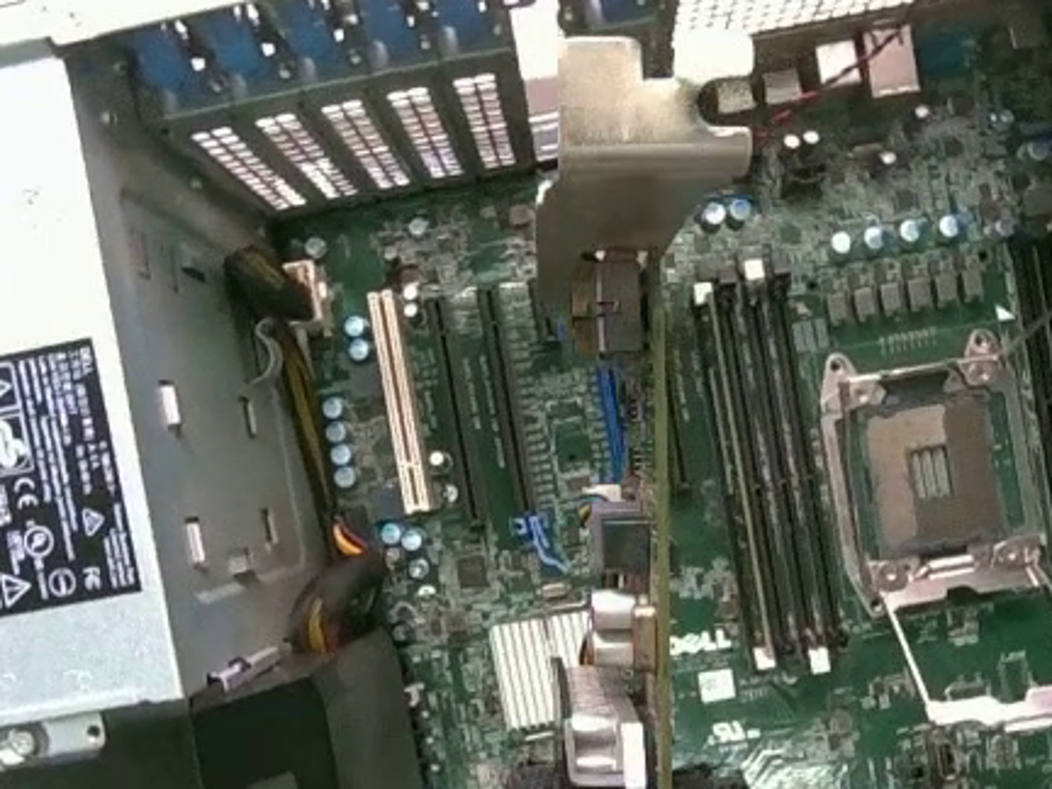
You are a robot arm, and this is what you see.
Question: Measure how far the CPU socket at (924, 441) and the motherboard at (924, 502) are from each other. Measure in centimetres.
Answer: 2.4

Question: Before I do anything, I need to know how wide the CPU socket at (924, 441) is. Measure in centimetres.
Answer: 7.8

Question: Estimate the distance from the camera to the motherboard. Measure in centimetres.
Answer: 37.7

